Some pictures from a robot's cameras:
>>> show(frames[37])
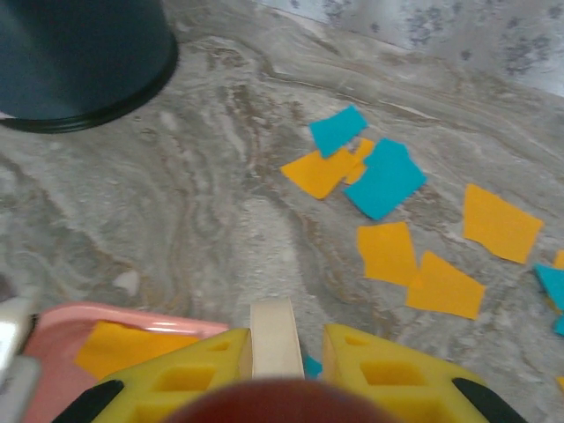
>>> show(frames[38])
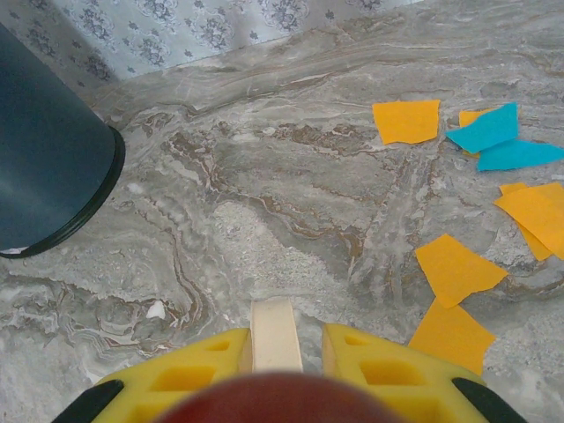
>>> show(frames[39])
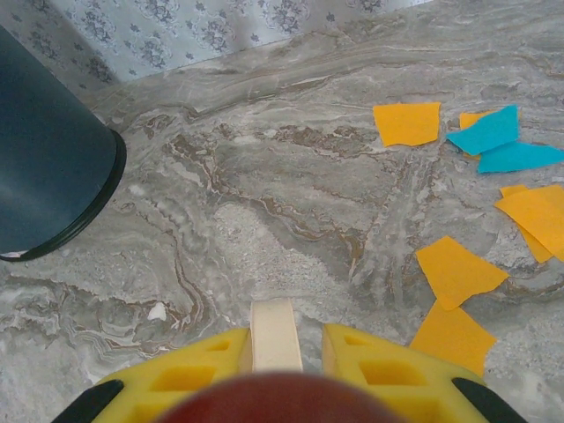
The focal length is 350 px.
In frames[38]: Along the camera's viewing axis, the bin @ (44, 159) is 383 mm out.
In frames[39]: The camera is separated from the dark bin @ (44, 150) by 382 mm.
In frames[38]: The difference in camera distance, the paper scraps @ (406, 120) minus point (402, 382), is 283 mm.
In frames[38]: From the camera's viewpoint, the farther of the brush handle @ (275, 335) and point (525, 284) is point (525, 284).
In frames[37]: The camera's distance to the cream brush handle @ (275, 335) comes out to 97 mm.
